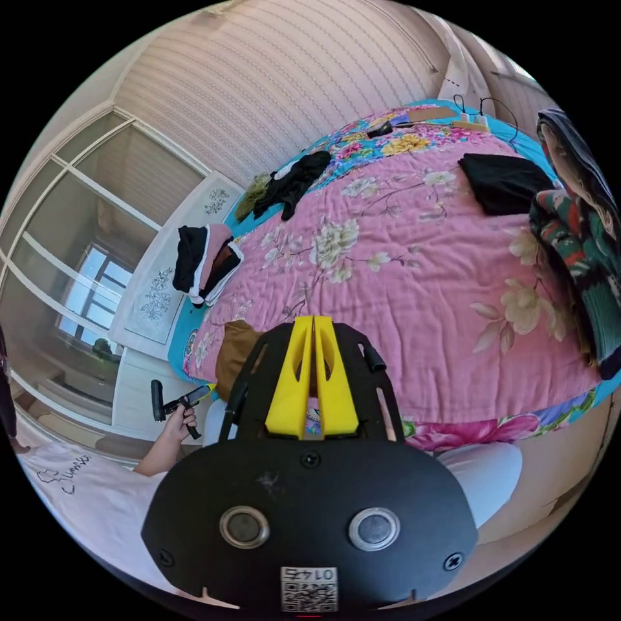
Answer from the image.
Q: The spot at (327, 292) — depth?
A: 16.8 inches.
Q: Compute the depth of the spot at (251, 292) in camera coordinates.
A: 25.5 inches.
Q: Distance of the spot at (256, 275) from the lens?
A: 26.8 inches.
Q: What depth does the camera see the spot at (407, 169) at?
A: 16.4 inches.
Q: Of the spot at (433, 284) and the spot at (339, 407), which is a longer way from the camera?
A: The spot at (433, 284).
